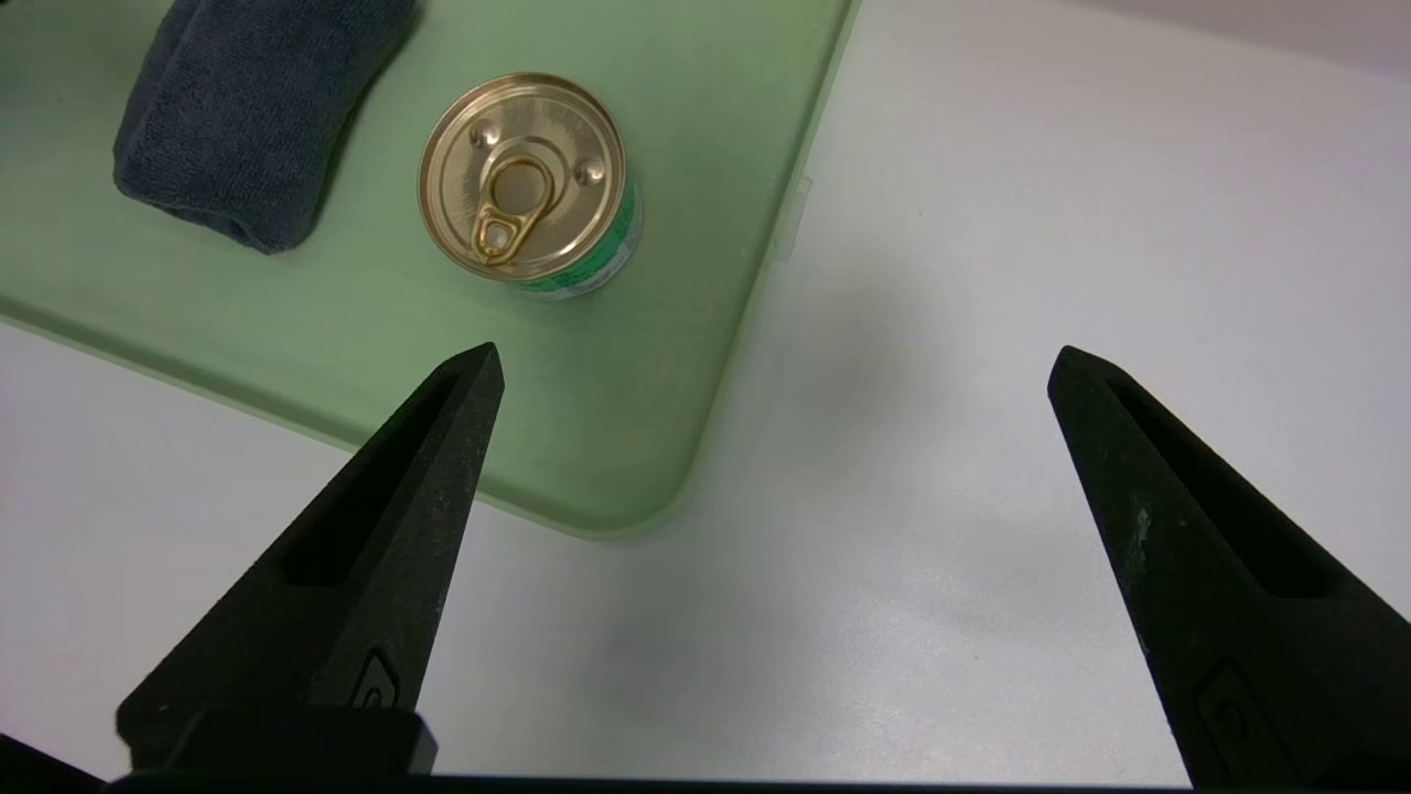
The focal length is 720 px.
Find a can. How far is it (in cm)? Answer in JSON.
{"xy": [531, 196], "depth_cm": 21.8}
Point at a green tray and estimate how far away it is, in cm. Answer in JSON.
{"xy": [305, 332], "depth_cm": 25.9}
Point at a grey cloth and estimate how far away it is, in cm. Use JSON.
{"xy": [261, 67], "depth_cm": 22.2}
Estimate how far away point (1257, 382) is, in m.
0.225
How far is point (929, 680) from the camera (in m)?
0.226
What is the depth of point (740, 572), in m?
0.236
